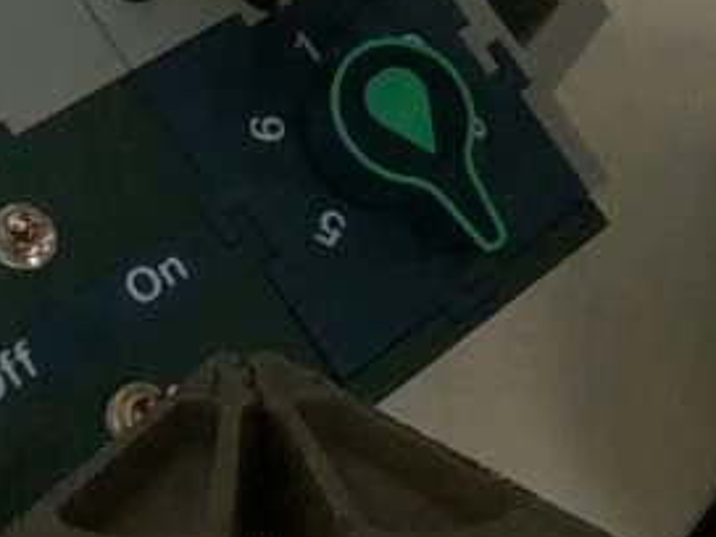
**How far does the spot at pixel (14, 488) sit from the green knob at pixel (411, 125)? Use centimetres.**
roughly 13.5 cm

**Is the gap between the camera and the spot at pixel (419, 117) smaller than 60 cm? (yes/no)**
yes

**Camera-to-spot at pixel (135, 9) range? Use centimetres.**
roughly 29.9 cm

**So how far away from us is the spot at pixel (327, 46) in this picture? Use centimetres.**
roughly 32.1 cm

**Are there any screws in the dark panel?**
Yes, there are shiny screws in the panel.

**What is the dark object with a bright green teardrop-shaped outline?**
It is a rotary knob with a pointer.

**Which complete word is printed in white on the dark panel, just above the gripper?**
On

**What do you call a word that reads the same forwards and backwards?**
A palindrome

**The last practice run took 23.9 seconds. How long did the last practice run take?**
23.9 seconds

